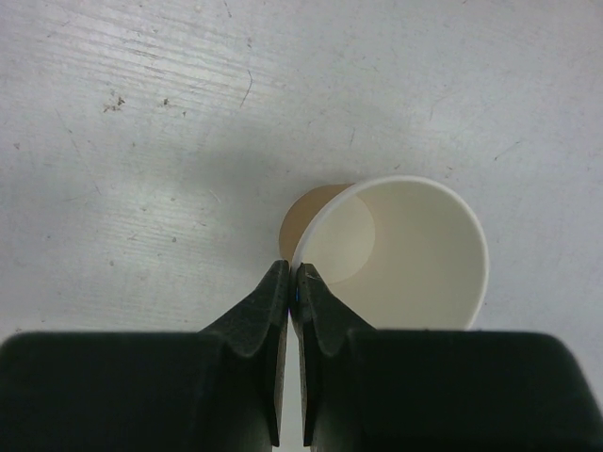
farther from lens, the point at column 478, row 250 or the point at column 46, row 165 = The point at column 46, row 165
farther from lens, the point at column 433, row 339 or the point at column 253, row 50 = The point at column 253, row 50
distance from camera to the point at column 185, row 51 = 19.9 centimetres
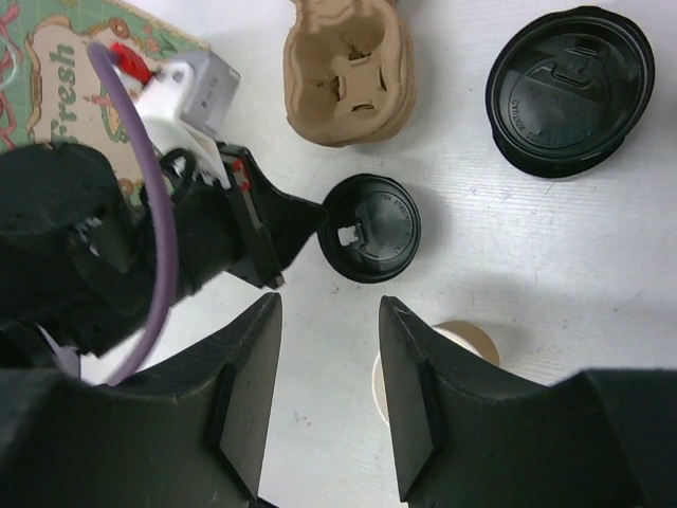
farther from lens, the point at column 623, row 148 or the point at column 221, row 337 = The point at column 623, row 148
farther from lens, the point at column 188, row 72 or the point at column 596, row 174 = The point at column 596, row 174
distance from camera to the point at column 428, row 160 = 36.6 centimetres
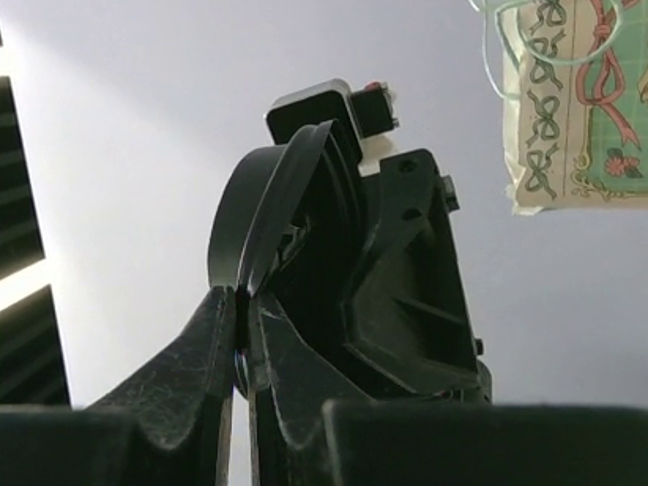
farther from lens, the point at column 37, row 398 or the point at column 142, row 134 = The point at column 37, row 398
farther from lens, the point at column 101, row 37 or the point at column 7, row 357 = The point at column 7, row 357
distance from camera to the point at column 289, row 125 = 31.3 centimetres
